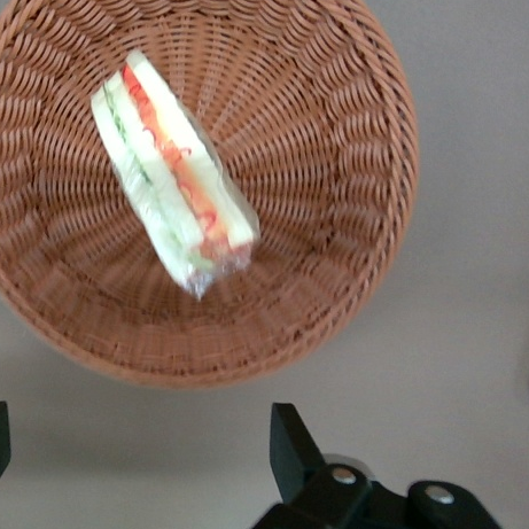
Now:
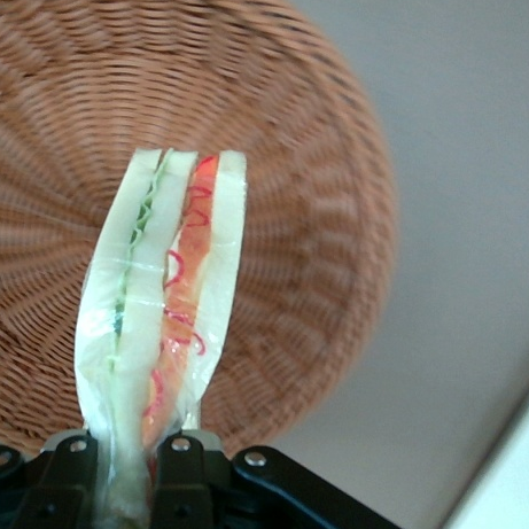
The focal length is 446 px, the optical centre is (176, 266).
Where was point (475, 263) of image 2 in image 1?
[498, 103]
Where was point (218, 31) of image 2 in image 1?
out of view
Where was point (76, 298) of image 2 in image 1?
[154, 252]
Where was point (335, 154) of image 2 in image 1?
[336, 47]
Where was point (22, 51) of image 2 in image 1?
[48, 58]
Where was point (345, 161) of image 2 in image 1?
[346, 50]
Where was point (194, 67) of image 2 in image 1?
[190, 19]
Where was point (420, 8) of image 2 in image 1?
out of view
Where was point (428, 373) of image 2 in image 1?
[483, 219]
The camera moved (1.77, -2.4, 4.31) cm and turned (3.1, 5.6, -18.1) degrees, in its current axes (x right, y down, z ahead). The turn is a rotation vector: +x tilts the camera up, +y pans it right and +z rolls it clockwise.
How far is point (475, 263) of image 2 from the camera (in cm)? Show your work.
Same point in image 1: (498, 103)
Lens distortion: small
Corrected for the turn = (498, 103) rotated by (-3.1, -5.6, 18.1) degrees = (461, 232)
Shift in y = 232 - 263 = -31 px
Pixels from centre = 232 - 266 = -34 px
Depth = (focal length * move down - pixels from centre * move ahead) / shift = (446 * (-2.4) - (-34) * 4.31) / (-31) = (-1070.4 - (-146.54)) / (-31) = -923.86 / (-31) = 29.8 cm
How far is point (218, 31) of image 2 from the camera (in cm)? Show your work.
Same point in image 1: out of view, so can't triangulate
Depth ~ 22.5 cm
